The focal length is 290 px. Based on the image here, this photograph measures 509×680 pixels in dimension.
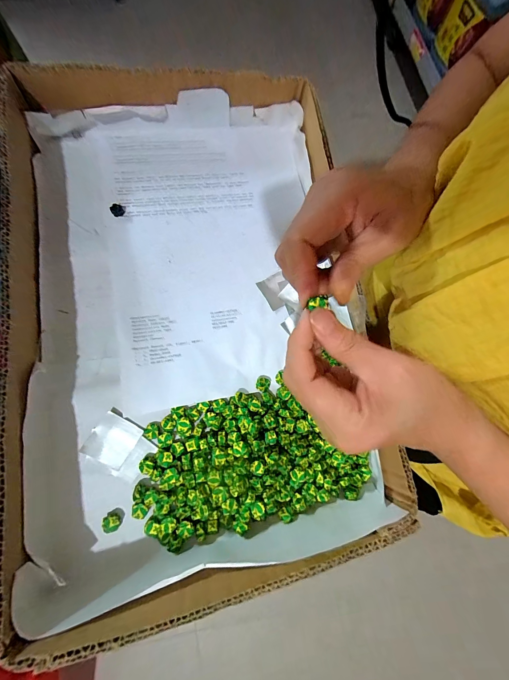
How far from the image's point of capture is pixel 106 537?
0.738 feet

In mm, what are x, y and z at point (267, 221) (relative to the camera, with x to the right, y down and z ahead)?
(14, -128, 313)

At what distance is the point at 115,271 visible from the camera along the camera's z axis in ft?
0.910

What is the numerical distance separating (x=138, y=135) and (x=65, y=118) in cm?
6.6

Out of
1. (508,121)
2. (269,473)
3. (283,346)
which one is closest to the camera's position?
(508,121)

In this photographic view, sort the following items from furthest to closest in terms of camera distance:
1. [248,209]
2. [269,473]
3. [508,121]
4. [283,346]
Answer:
[248,209] → [283,346] → [269,473] → [508,121]

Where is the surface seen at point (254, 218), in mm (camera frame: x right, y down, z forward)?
(0, -131, 312)

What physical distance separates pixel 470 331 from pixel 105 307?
0.282 metres

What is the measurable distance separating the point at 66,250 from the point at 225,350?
0.177 m

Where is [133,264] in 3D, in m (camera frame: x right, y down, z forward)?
(-0.117, -0.073, 0.280)

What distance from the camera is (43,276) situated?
0.873 ft

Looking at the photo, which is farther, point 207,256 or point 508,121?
point 207,256

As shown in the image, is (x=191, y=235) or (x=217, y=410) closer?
(x=217, y=410)

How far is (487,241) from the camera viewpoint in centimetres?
15.3

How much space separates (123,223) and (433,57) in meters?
1.070

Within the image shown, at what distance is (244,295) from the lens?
0.296 metres

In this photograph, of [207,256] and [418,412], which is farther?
[207,256]

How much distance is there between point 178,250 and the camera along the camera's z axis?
0.956 feet

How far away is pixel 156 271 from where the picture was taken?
28.4 centimetres

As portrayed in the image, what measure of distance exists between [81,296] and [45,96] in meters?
0.195

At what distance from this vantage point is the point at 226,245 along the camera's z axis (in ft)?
0.996

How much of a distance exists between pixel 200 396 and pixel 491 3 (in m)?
1.045

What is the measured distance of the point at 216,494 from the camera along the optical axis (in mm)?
228
